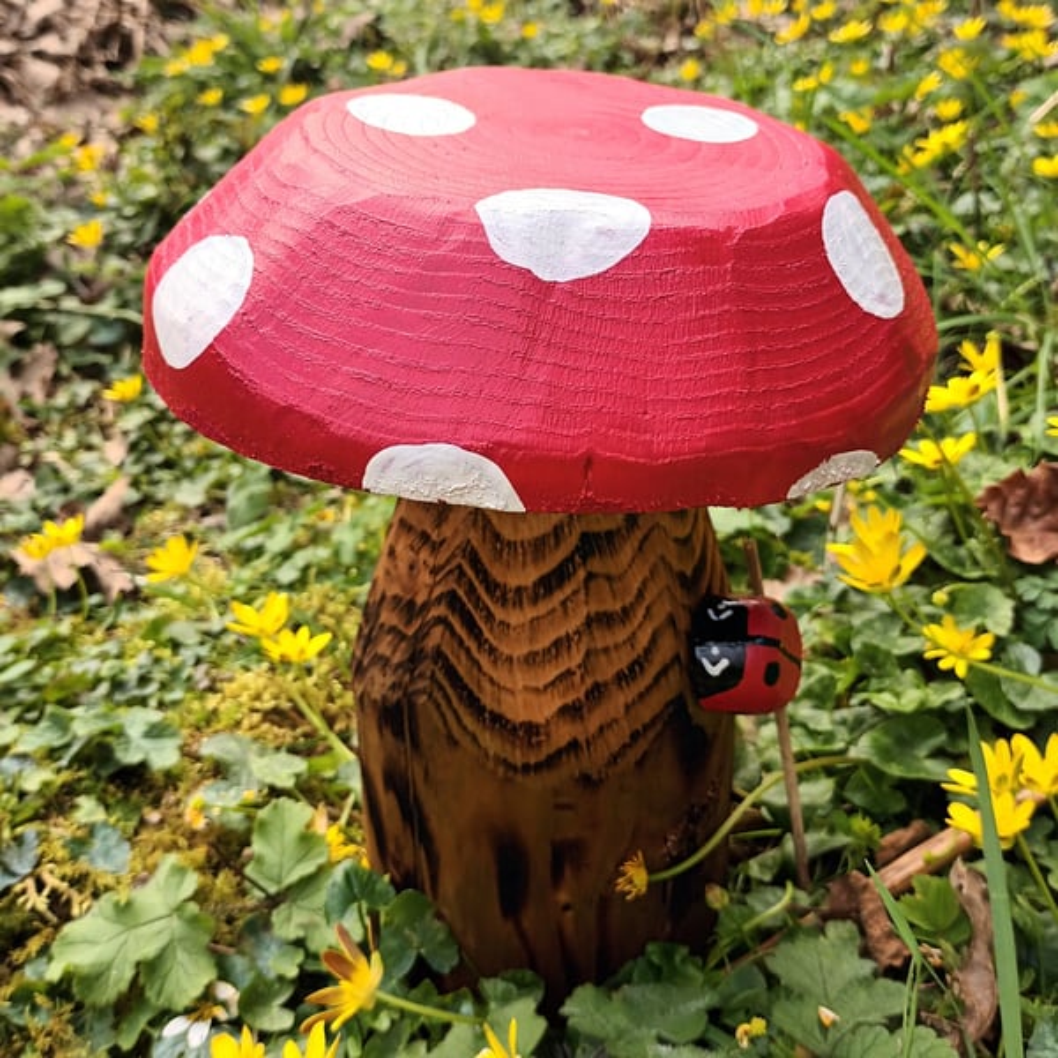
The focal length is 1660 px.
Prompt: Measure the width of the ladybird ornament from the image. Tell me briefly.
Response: Looks like 3 centimeters.

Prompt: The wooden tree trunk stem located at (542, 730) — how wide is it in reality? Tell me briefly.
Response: That'd be about 12 centimeters.

